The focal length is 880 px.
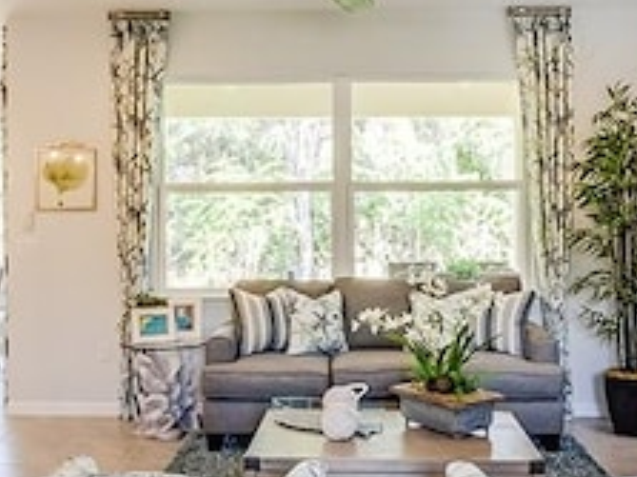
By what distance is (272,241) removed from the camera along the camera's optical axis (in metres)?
6.11

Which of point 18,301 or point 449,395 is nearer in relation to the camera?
point 449,395

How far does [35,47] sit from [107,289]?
5.66 feet

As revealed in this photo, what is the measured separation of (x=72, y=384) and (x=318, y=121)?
8.00 ft

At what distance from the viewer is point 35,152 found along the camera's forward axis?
599 centimetres

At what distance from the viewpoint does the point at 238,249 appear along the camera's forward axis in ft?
20.1

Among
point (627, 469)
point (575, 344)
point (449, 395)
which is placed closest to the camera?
point (449, 395)

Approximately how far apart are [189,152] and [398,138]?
4.77 ft

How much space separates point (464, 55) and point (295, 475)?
4023 millimetres

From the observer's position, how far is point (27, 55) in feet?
19.7

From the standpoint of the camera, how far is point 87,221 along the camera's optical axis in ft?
19.7

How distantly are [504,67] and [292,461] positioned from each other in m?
3.44

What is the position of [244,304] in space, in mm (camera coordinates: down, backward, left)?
(393, -5412, 450)

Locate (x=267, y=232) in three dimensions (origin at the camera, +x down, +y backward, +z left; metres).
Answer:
(-0.05, -6.11, 0.35)

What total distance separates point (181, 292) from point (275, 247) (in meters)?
0.71

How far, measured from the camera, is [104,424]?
18.9ft

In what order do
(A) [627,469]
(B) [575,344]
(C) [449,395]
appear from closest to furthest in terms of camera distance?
(C) [449,395]
(A) [627,469]
(B) [575,344]

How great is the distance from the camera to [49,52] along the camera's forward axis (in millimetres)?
5981

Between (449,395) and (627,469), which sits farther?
(627,469)

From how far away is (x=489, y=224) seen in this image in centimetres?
603

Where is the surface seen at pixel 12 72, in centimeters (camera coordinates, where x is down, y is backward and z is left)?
(-114, -600, 208)

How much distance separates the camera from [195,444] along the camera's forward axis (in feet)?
17.1

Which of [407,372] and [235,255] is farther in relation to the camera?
[235,255]
